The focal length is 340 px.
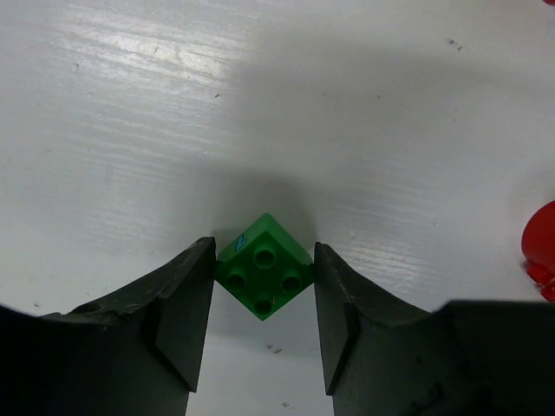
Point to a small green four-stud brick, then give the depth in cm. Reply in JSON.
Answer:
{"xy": [263, 269], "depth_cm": 13.3}

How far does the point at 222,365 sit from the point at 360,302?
126 mm

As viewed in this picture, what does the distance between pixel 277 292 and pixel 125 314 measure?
78 mm

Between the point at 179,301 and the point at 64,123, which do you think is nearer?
the point at 179,301

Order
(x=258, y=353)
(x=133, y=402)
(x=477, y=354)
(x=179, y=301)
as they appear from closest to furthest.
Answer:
1. (x=477, y=354)
2. (x=133, y=402)
3. (x=179, y=301)
4. (x=258, y=353)

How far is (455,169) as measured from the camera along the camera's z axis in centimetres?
14.9

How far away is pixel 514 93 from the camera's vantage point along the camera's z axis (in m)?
0.139

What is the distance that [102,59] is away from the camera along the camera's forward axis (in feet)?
0.422

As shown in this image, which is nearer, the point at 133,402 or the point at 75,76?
the point at 133,402

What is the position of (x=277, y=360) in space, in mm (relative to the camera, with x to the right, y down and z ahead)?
(0, 80, 180)

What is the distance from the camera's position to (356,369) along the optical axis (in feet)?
0.234

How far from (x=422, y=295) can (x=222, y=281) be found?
0.101 m

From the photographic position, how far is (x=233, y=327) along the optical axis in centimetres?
17.2

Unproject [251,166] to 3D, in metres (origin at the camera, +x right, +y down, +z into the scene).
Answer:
(-0.011, -0.019, 0.145)

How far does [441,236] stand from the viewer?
159mm

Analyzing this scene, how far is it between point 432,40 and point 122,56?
0.119 metres

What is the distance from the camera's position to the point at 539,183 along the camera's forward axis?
0.501ft

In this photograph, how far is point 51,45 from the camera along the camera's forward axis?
4.97 inches
